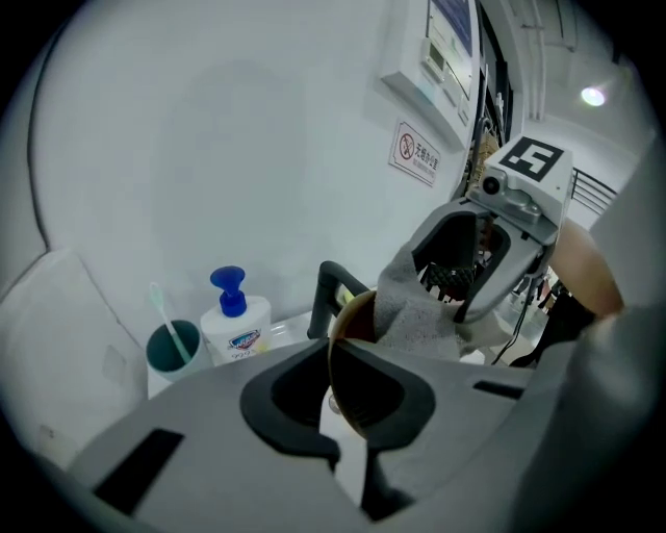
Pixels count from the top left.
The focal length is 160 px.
Quick one: depth of the blue-capped soap bottle at <237, 326>? No need to be exact. Write numbers in words.

seventeen centimetres

Next: depth of the spot at <269, 311> minus depth of the spot at <208, 329>. No need to be exact. Write numbers in words.

six centimetres

Estimate the true distance between the blue-capped soap bottle at <237, 326> and the black faucet at <325, 297>. No need to be exact. Write numbers in words.

fourteen centimetres

If I'm looking through this camera, how far away is the black faucet at <325, 297>? No need to be exact. Write numbers in words.

twenty-five centimetres

the spot at <250, 133> vs the spot at <308, 165>, which is further away

the spot at <308, 165>

How far away does the spot at <426, 243> sit from the point where this was shot? No need to be exact. Write numbers in words.

fourteen centimetres

The spot at <339, 240> or the spot at <207, 361>, which one's closer?

the spot at <207, 361>

Give an estimate of the distance between the spot at <339, 240> and the spot at <208, 329>. No need to be exact. Write numbers in words.

twenty-nine centimetres

